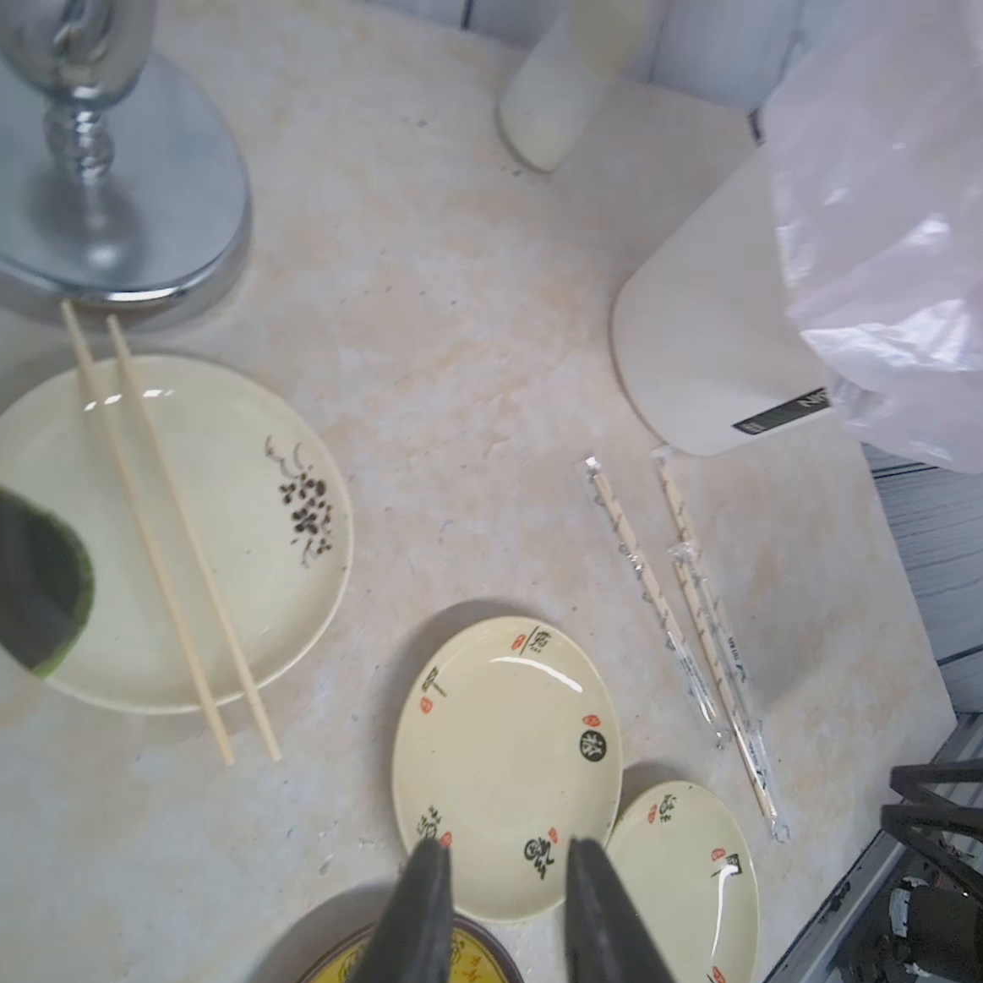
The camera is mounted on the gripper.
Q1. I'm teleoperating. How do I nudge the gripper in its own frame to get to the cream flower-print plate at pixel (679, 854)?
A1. Right by 12.4 cm, down by 25.8 cm, forward by 18.6 cm

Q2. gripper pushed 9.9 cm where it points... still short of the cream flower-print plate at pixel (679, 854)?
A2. Yes

